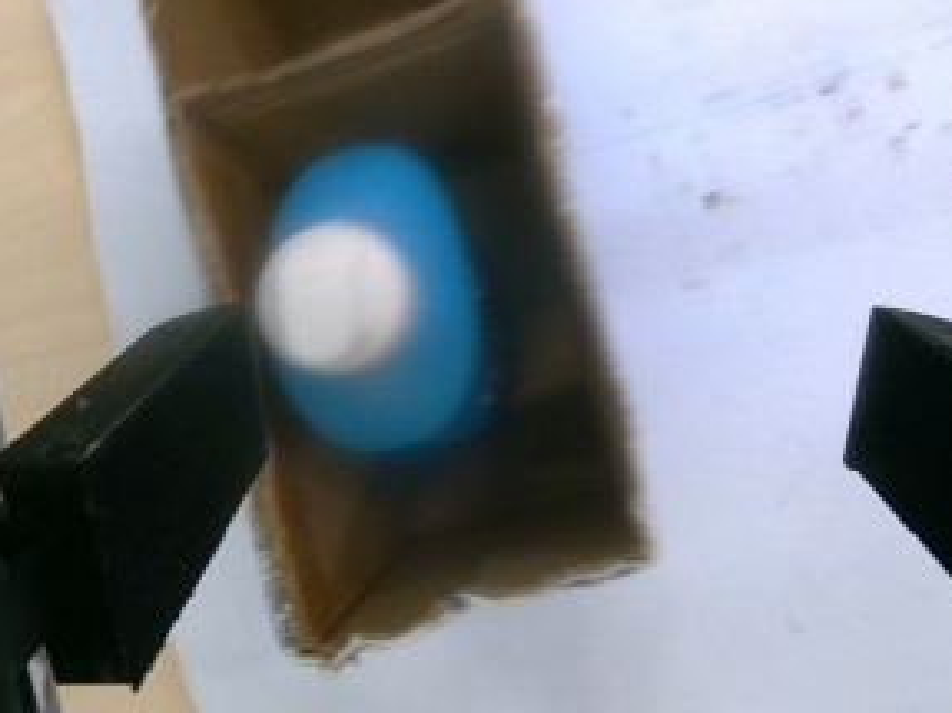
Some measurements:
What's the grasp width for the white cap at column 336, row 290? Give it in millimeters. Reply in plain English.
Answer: The estimated width of the white cap at column 336, row 290 is 33 mm.
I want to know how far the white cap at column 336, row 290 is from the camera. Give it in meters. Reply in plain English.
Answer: In this image, the depth of the white cap at column 336, row 290 is roughly 0.151 m.
